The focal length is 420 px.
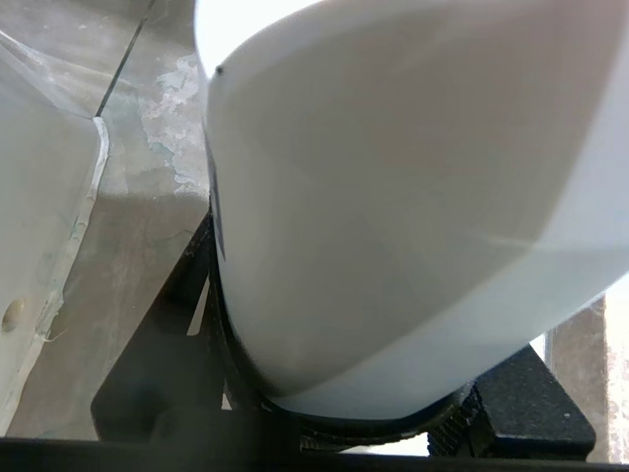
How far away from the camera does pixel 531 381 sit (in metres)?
0.081

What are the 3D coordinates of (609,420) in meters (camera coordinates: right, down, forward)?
(0.166, 0.104, 0.250)

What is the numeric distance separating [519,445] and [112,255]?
0.799ft

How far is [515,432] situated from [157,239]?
0.236 meters

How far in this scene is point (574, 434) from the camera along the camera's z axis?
2.84 inches

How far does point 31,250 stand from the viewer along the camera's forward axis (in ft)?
0.708

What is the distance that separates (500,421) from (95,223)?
0.253 m

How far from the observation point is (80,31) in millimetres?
290

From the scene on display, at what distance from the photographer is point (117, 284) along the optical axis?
0.250 m

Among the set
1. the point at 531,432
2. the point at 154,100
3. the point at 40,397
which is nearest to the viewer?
the point at 531,432

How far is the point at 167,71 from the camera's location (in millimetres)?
298

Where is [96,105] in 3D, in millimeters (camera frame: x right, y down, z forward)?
(-149, -89, 277)

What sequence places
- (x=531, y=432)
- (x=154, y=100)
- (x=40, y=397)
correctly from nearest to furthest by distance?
(x=531, y=432)
(x=40, y=397)
(x=154, y=100)

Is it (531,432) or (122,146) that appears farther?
(122,146)

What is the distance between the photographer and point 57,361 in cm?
23.0

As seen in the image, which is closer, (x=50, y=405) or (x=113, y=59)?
(x=50, y=405)

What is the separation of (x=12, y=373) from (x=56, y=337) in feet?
0.090

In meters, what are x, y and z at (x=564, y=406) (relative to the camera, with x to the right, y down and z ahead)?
(0.043, 0.030, 0.077)

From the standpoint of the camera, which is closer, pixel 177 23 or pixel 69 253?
pixel 69 253

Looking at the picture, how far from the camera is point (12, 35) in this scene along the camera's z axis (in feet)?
0.905

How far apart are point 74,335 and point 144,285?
0.049m

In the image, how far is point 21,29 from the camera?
27.9 cm

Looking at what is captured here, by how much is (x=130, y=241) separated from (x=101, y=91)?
0.362ft
